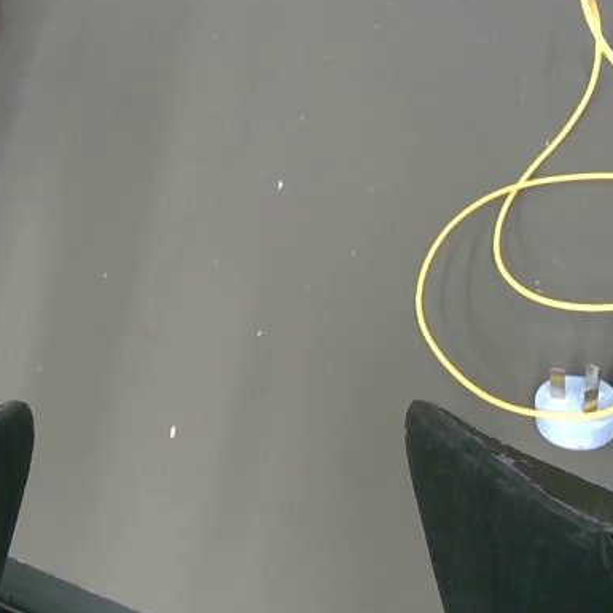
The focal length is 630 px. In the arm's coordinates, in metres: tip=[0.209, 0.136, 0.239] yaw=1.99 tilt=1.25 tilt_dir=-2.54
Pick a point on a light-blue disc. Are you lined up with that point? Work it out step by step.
Light-blue disc: pixel (577, 406)
Where the gripper would land if it went straight down: (421, 487)
Error right in the image ~ 0.081 m
Error up in the image ~ 0.033 m
Image right, in the arm's axes = (cos(yaw), sin(yaw)) = (cos(1.99), sin(1.99)) = (-0.407, 0.913)
Image up, in the arm's axes = (-sin(yaw), cos(yaw)) = (-0.913, -0.407)
Move = error right * image right + error up * image up = 0.081 * (-0.407, 0.913) + 0.033 * (-0.913, -0.407) = (-0.063, 0.061) m
New position = tip + move = (0.209, 0.136) + (-0.063, 0.061) = (0.146, 0.197) m
Distance to move = sqrt((-0.063)**2 + 0.061**2) = 0.088 m
Lined up (within 0.02 m)? 0.088 >= 0.02, so no
